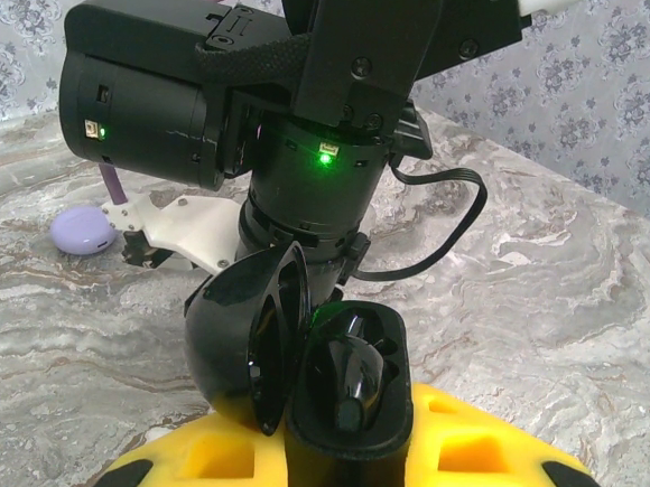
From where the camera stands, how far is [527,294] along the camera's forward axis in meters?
0.411

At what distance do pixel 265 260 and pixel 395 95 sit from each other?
0.081 m

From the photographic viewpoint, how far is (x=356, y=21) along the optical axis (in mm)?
123

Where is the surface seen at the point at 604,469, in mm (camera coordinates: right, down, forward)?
(193, 157, 293)

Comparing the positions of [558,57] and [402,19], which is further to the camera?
[558,57]

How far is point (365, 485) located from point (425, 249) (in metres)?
0.389

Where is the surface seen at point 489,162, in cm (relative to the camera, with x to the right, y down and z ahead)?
(22.4, -11.0, 59.3)

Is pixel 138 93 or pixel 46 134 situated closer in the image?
pixel 138 93

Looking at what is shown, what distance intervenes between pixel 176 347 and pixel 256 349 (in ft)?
0.900

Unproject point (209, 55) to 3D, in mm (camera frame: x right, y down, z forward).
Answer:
(-40, -64, 152)

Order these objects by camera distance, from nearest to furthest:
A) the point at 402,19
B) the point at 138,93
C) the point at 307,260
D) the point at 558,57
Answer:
the point at 402,19 → the point at 138,93 → the point at 307,260 → the point at 558,57

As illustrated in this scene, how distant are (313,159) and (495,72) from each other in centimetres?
62.1

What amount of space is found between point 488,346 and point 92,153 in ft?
1.034

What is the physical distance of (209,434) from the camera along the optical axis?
68mm

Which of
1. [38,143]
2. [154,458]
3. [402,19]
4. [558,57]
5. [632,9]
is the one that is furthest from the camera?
[558,57]

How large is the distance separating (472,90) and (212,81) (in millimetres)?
652

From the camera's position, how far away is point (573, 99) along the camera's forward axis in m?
0.621

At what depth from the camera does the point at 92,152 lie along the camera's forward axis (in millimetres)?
177

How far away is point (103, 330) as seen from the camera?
12.53 inches

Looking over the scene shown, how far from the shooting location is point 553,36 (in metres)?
0.605

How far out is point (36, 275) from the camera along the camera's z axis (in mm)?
345

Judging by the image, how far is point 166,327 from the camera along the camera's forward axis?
0.328 metres

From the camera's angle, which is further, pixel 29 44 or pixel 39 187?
pixel 29 44
